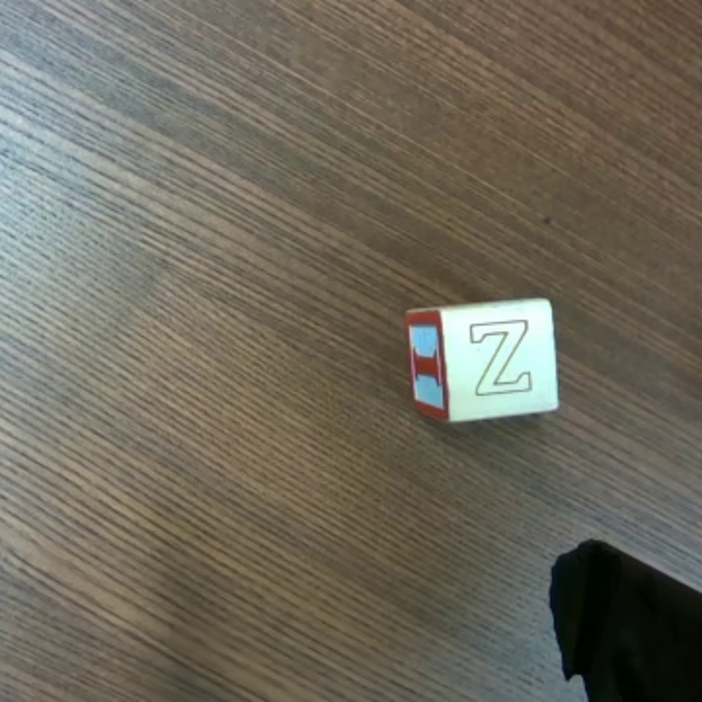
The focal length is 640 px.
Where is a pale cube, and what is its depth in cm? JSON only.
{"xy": [482, 344], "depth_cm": 16.3}
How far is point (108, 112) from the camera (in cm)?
18.3
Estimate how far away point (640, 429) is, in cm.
20.1
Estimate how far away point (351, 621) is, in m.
0.194
